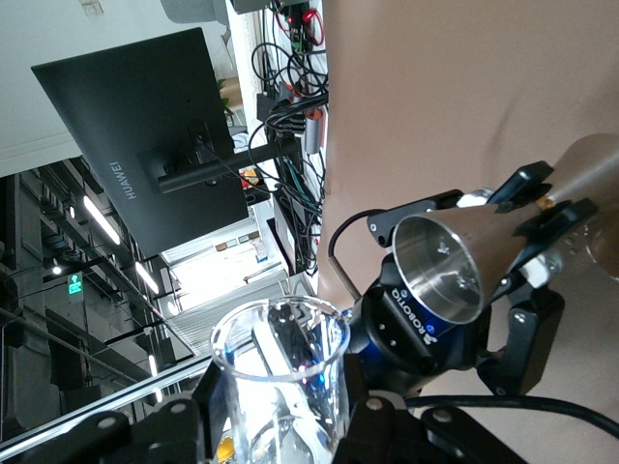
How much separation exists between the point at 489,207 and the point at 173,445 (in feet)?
0.542

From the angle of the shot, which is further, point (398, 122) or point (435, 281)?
point (398, 122)

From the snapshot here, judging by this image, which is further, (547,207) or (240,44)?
(240,44)

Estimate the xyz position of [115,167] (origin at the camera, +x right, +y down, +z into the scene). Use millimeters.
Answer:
(-441, -148, 836)

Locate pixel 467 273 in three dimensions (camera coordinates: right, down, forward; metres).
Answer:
(0.074, 0.019, 0.178)

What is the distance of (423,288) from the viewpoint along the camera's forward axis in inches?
7.49

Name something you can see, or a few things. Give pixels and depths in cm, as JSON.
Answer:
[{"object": "cup", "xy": [281, 382], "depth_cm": 12.6}, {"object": "jigger", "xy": [455, 266], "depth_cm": 18.3}]

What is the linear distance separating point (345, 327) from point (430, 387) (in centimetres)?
56.1

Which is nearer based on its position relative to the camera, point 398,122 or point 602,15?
point 602,15

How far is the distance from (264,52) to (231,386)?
86.8 cm

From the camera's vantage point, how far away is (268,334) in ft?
0.533

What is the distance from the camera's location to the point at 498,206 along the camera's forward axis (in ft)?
0.608

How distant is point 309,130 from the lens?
703 mm

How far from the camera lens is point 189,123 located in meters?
0.844

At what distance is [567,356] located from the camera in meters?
0.323

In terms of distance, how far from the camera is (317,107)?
2.146 ft

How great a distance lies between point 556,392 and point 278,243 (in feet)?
3.574

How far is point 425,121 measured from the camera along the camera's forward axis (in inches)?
15.45
